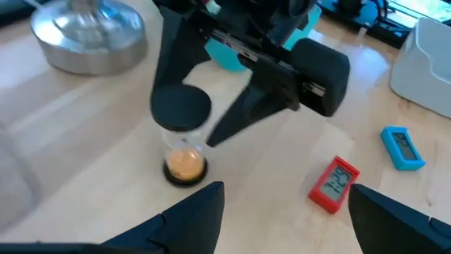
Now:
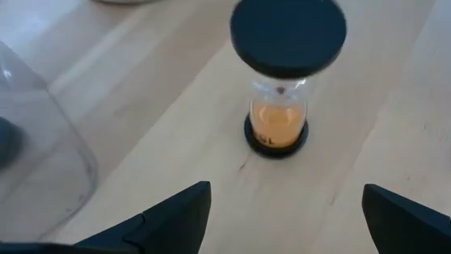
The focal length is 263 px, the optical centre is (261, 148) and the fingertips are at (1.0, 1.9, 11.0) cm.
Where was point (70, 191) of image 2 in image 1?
[12, 207]
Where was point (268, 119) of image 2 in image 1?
[177, 158]
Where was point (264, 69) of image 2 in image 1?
[167, 126]
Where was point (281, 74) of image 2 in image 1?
[177, 129]
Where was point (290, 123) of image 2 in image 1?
[192, 162]
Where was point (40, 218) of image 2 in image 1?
out of view
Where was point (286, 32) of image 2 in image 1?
[182, 108]
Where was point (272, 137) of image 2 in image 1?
[181, 171]
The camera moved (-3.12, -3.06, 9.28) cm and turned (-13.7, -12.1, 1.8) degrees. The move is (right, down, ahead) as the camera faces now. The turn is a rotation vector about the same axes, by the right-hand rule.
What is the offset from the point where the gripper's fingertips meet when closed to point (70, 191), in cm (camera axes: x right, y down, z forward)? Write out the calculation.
Same point in image 1: (12, 207)
Lens distortion: small
With the camera's turn undone = (12, 207) rotated by (13.7, 12.1, -1.8) degrees = (106, 145)
Parallax in y = 145 − 191 = -46 px
Pixels from centre = 145 − 148 = -3 px
Depth = (focal length × move down − pixels from centre × move ahead) / parallax = (263 × (-3.06) − (-3) × 9.28) / (-46) = (-804.78 − (-27.84)) / (-46) = -776.94 / (-46) = 16.9 cm
Right of the camera = (x − centre x) × depth / focal length = (70 − 261) × 16.9 / 263 = -12.3 cm
Down from the camera = (y − centre y) × depth / focal length = (191 − 148) × 16.9 / 263 = 2.8 cm
Offset = (right, down, depth) − fingertips = (-12.3, 2.8, 16.9) − (1.0, 1.9, 11.0) = (-13.3, 0.9, 5.9) cm
Would the fingertips close on that exact spot? no
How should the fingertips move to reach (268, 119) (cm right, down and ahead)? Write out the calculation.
Same point in image 1: (177, 158)
Lens distortion: small
With the camera's turn undone = (177, 158) rotated by (13.7, 12.1, -1.8) degrees = (234, 97)
Parallax in x = 234 − 268 = -34 px
Pixels from centre = 234 − 261 = -27 px
Depth = (focal length × move right − pixels from centre × move ahead) / parallax = (263 × (-3.12) − (-27) × 9.28) / (-34) = (-820.56 − (-250.56)) / (-34) = -570 / (-34) = 16.8 cm
Right of the camera = (x − centre x) × depth / focal length = (268 − 261) × 16.8 / 263 = 0.4 cm
Down from the camera = (y − centre y) × depth / focal length = (119 − 148) × 16.8 / 263 = -1.9 cm
Offset = (right, down, depth) − fingertips = (0.4, -1.9, 16.8) − (1.0, 1.9, 11.0) = (-0.6, -3.8, 5.8) cm
Would the fingertips close on that exact spot? no
